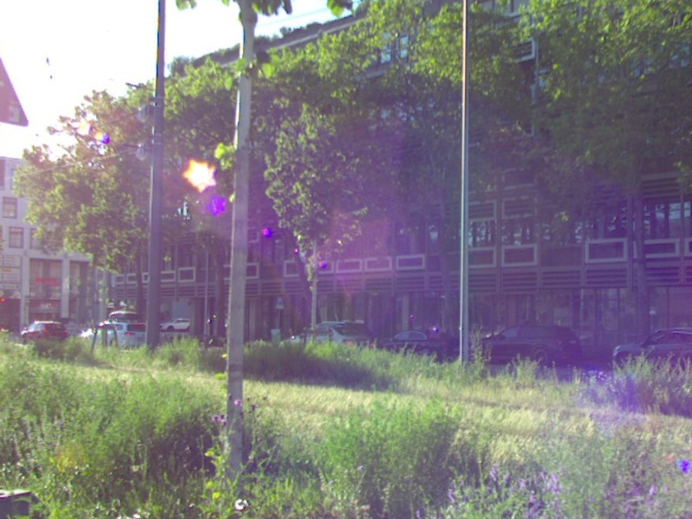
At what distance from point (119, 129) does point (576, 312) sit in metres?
29.3

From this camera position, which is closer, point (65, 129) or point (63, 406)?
point (63, 406)

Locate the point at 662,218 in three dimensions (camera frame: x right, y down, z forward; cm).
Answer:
(1712, -216, 4507)

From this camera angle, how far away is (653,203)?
40008 mm

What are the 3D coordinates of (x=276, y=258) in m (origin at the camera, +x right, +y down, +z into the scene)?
(-4.98, -0.05, 61.67)

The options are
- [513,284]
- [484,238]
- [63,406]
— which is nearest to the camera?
[63,406]

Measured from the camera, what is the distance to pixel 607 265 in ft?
132

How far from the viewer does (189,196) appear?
49724mm

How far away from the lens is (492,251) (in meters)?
45.1

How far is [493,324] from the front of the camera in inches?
1819

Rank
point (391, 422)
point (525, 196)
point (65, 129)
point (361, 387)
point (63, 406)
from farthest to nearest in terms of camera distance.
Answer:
point (65, 129), point (525, 196), point (361, 387), point (391, 422), point (63, 406)

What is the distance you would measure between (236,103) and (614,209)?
32950 millimetres

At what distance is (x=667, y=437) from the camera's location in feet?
29.4

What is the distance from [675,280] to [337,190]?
76.6 ft

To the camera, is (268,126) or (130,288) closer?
(268,126)

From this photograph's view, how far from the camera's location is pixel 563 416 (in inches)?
430

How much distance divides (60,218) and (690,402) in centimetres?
5330

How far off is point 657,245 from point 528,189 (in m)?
7.71

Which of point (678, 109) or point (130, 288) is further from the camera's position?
point (130, 288)

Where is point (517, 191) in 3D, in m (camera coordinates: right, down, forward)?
(9.02, -3.42, 44.19)

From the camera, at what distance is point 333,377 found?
654 inches

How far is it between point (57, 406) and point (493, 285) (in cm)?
3954

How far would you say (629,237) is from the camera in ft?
129
